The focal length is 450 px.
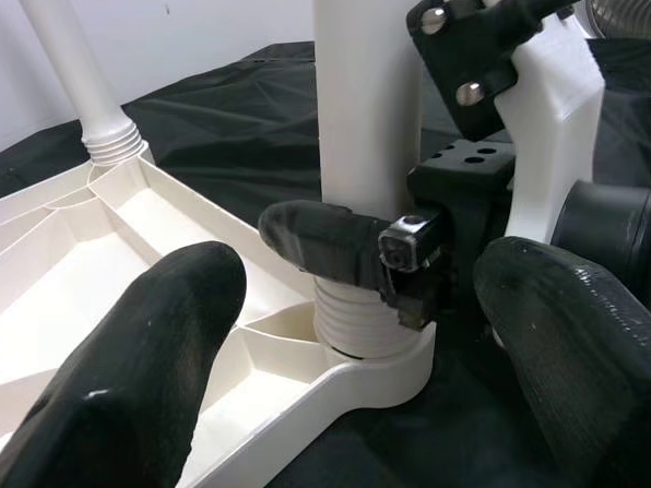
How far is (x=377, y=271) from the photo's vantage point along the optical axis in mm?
135

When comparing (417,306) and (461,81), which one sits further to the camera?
(417,306)

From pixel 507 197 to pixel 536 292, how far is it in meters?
0.05

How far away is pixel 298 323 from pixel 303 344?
0.057 feet

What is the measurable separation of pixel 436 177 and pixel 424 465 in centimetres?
10.5

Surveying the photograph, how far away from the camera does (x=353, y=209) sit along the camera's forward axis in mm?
154

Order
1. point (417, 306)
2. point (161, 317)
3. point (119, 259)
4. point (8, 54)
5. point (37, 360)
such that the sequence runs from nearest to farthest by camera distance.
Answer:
point (161, 317) < point (417, 306) < point (37, 360) < point (119, 259) < point (8, 54)

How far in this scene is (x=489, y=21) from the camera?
0.10 metres

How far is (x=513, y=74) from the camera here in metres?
0.10

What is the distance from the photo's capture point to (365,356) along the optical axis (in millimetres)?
173

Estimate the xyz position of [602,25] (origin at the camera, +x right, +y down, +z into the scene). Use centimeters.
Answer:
(32.6, -25.7, 52.1)

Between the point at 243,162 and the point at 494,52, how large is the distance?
0.33 meters

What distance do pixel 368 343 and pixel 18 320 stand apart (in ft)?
0.72

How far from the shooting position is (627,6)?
0.50 m

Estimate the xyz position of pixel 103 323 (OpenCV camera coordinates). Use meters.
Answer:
(-0.033, 0.012, 0.066)

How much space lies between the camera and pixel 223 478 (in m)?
0.15

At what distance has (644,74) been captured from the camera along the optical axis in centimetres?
40.4

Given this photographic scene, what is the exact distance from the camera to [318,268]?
15.3 cm

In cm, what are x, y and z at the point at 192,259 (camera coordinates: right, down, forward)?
(-2.6, 0.3, 8.6)

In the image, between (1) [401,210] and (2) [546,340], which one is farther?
(1) [401,210]

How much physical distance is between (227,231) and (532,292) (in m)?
0.23

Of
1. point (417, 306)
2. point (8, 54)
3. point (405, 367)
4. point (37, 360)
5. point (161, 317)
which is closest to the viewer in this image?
point (161, 317)
